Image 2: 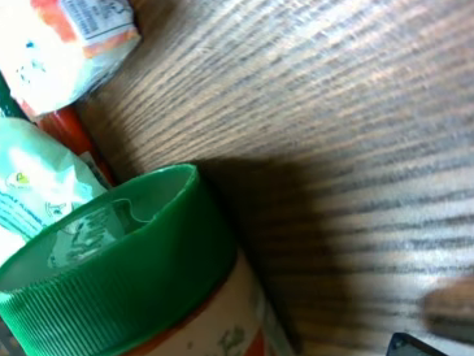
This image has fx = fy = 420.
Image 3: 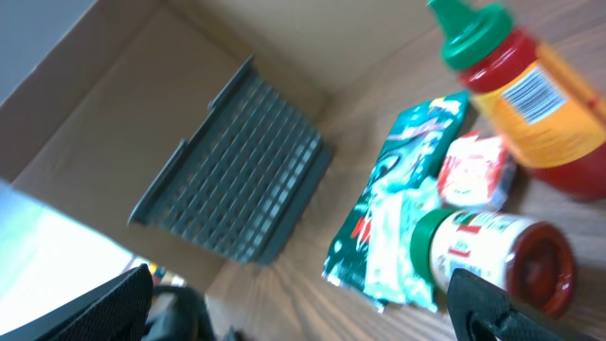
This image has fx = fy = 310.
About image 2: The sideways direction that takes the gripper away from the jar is right.
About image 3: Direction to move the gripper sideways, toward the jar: right.
